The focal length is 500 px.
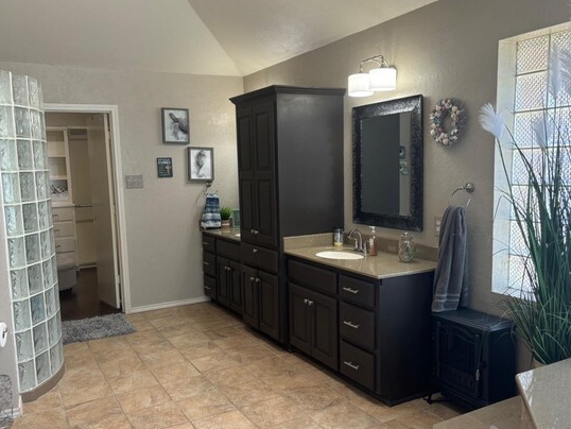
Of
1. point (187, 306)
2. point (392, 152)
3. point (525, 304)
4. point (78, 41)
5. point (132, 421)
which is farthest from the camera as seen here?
point (187, 306)

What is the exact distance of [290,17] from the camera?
4134 mm

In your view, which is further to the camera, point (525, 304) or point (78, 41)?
point (78, 41)

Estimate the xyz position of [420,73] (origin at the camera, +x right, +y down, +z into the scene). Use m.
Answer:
(0.90, -0.94, 3.40)

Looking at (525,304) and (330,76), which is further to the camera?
(330,76)

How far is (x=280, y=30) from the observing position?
439cm

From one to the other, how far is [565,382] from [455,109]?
1893 mm

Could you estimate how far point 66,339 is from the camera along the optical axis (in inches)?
177

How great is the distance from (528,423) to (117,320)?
14.0ft

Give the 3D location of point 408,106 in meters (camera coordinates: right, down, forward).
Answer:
(0.85, -0.74, 3.50)

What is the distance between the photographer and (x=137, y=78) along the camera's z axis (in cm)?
515

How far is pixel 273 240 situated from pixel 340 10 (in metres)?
1.82

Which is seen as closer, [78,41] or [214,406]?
[214,406]

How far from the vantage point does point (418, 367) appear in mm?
3192

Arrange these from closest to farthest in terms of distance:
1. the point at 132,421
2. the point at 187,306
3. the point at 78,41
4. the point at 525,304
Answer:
the point at 525,304 < the point at 132,421 < the point at 78,41 < the point at 187,306

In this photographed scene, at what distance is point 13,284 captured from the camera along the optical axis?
10.5 ft

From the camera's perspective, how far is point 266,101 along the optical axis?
4016 millimetres

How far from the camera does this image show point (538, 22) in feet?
8.64

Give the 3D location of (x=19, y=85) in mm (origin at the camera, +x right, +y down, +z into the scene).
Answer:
(-1739, -843, 3288)

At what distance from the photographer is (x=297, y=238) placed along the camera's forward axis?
406cm

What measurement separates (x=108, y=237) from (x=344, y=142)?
9.25 ft

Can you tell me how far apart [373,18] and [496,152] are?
1426 mm

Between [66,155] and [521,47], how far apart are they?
6.43 metres
